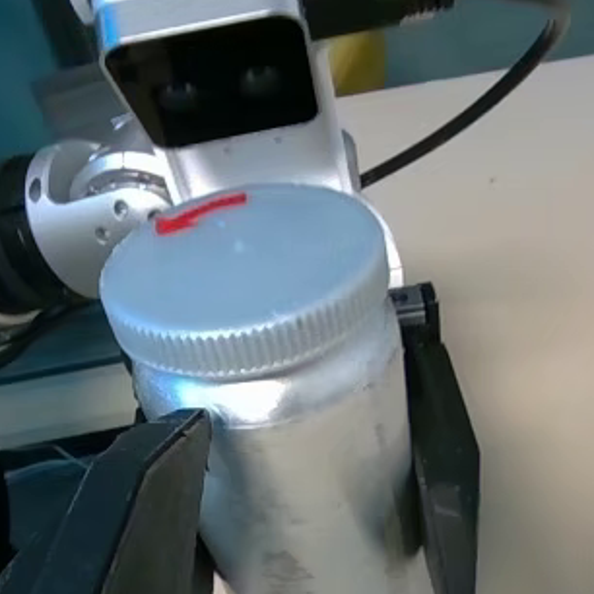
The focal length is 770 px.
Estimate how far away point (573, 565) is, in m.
0.294
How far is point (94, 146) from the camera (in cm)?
27.2
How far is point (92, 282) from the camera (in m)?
0.272
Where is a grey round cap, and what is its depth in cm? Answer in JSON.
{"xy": [249, 280], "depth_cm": 13.4}
